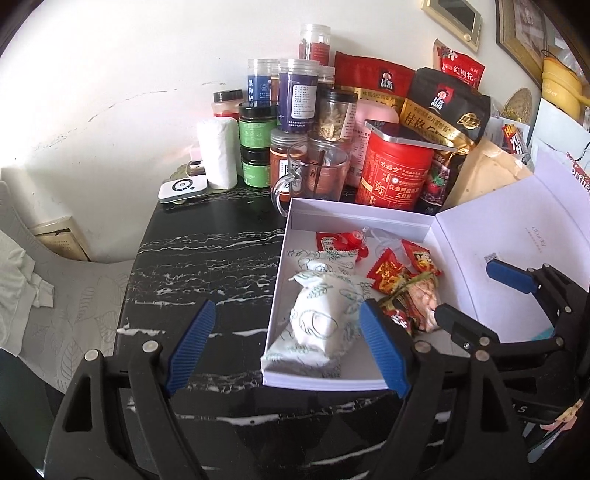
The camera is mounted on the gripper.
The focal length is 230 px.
What's the distance from my viewpoint to point <221, 127> in cm?
34.6 centimetres
What's the distance from my viewpoint to point <202, 200> in cm?
41.0 centimetres
What's the distance from my viewpoint to point <114, 169> in cm?
46.4 centimetres
What's the distance from my viewpoint to point <298, 411> in cm?
17.7 centimetres
What's the distance from my viewpoint to point <276, 329> in cm?
20.8 centimetres
